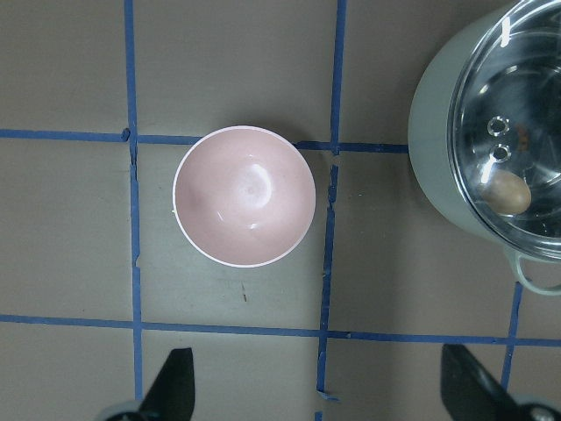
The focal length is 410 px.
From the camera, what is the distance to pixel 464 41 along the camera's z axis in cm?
37.0

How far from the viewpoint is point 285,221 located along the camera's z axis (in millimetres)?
465

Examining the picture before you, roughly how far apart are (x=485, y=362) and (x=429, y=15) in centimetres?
43.3

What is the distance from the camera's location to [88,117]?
1.568 ft

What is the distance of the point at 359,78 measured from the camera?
1.520 ft

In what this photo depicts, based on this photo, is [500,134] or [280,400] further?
[280,400]

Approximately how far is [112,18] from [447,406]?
0.494 m

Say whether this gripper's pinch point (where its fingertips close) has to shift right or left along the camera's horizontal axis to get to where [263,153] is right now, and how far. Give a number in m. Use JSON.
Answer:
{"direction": "left", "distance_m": 0.035}

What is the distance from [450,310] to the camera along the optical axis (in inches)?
20.16

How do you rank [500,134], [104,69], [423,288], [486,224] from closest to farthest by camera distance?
[486,224]
[500,134]
[104,69]
[423,288]

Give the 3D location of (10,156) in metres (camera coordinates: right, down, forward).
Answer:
(-0.331, -0.064, 0.488)

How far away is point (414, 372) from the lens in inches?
20.80

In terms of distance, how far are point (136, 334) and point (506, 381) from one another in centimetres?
48.7

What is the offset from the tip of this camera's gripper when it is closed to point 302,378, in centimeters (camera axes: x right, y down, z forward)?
(1.2, 16.4, 37.3)

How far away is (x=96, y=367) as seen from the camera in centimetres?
53.7

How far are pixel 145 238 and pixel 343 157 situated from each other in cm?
26.1

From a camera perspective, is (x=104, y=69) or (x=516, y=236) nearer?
(x=516, y=236)

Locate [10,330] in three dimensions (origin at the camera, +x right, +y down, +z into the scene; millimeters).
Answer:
(-359, 158, 530)

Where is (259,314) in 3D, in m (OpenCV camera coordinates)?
(-0.031, 0.134, 0.518)

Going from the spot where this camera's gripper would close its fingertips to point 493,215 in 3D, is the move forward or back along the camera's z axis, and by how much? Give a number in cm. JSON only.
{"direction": "forward", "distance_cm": 19.9}

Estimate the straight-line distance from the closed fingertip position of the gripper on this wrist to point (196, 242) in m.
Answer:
0.290

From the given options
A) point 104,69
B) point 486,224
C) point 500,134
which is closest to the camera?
point 486,224

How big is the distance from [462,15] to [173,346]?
0.529 metres

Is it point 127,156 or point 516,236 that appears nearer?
point 516,236

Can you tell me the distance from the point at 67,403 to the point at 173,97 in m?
0.434

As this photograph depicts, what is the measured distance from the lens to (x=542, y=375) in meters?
0.526

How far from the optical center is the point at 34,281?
1.695 feet
